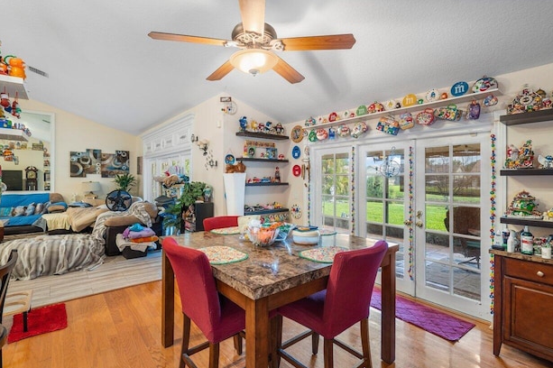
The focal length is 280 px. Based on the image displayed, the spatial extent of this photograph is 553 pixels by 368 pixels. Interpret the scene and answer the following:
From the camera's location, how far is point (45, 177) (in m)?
6.64

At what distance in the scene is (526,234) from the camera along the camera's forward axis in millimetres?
2070

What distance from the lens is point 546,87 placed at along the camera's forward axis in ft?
7.35

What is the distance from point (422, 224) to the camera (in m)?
3.07

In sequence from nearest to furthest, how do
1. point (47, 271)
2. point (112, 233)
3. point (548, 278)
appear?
point (548, 278), point (47, 271), point (112, 233)

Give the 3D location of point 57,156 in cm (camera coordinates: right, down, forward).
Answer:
(-538, -68, 677)

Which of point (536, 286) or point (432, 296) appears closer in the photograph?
point (536, 286)

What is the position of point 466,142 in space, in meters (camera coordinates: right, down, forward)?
(1.87, -0.40, 2.76)

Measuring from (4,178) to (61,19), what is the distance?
17.4ft

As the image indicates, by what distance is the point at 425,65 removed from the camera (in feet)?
8.32

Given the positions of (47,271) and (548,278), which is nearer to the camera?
(548,278)

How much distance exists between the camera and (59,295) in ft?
10.1

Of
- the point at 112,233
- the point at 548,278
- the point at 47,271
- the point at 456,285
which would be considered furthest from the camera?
the point at 112,233

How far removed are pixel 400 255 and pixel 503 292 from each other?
1.17 metres

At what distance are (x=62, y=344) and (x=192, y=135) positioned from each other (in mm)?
3329

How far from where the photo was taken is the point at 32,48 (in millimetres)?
3681

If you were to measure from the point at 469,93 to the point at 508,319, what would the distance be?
1905mm

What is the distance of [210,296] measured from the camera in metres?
1.41

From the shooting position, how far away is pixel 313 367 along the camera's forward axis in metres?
2.00

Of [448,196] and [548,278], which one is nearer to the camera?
[548,278]

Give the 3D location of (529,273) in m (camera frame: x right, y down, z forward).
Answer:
(1.82, 0.64, 2.02)

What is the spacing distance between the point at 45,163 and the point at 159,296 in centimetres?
580

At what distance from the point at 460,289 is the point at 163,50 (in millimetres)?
4054
